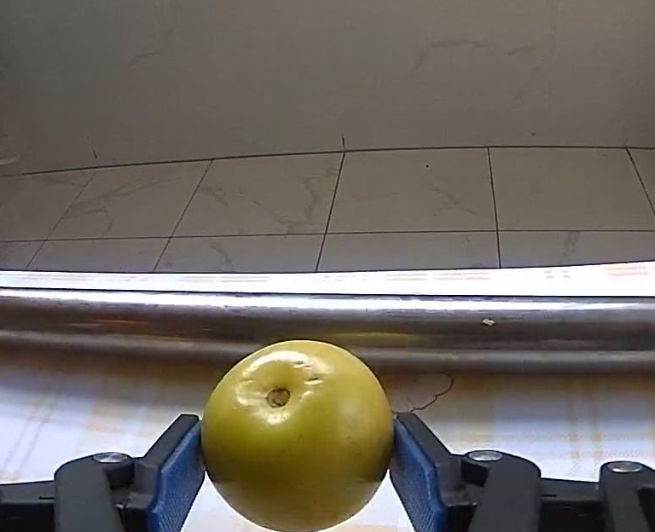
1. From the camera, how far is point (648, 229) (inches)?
39.7 in.
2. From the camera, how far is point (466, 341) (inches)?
8.7 in.
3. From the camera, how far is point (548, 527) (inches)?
3.4 in.
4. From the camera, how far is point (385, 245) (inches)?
42.5 in.
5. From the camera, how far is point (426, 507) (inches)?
3.9 in.
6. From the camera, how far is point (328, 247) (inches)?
43.1 in.
